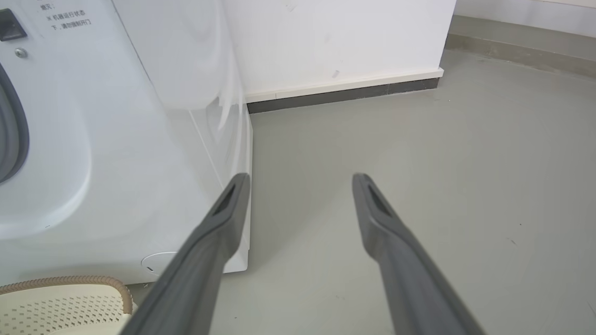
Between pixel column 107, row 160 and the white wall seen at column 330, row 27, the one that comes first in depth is pixel column 107, row 160.
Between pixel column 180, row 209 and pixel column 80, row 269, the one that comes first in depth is pixel column 180, row 209.
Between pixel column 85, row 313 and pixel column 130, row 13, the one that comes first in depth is pixel column 130, row 13.
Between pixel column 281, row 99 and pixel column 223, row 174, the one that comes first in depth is pixel column 223, row 174.
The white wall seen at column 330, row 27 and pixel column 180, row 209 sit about 0.679 m from each other.
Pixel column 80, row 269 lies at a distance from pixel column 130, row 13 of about 0.447 m.
